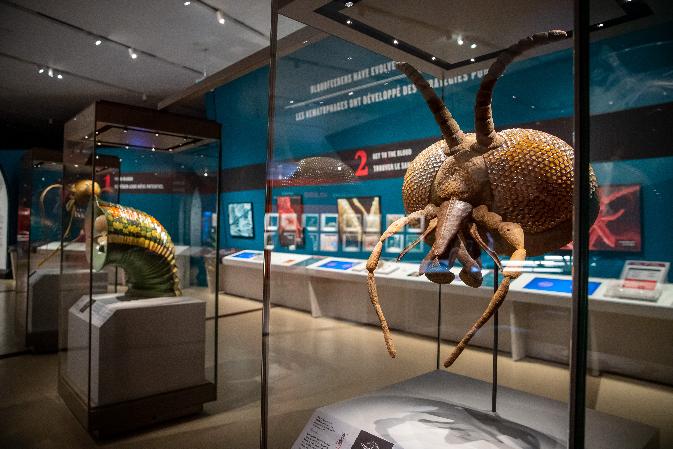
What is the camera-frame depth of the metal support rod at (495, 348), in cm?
107.4
